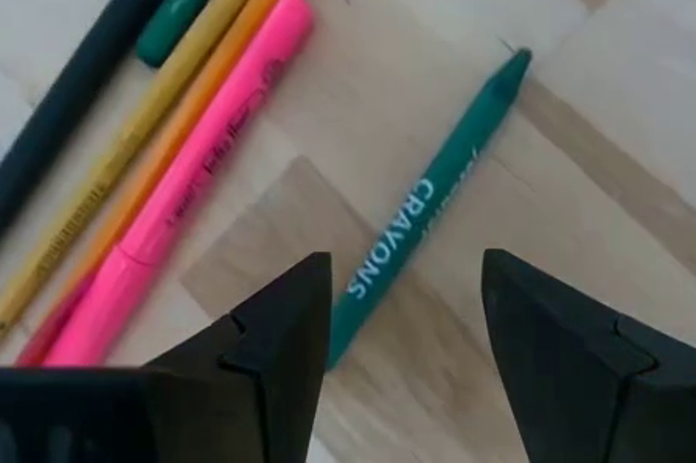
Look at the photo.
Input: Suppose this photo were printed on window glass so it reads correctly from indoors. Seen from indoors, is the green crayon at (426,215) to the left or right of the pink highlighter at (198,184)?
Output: right
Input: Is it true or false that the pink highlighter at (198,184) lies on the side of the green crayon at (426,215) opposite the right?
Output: true
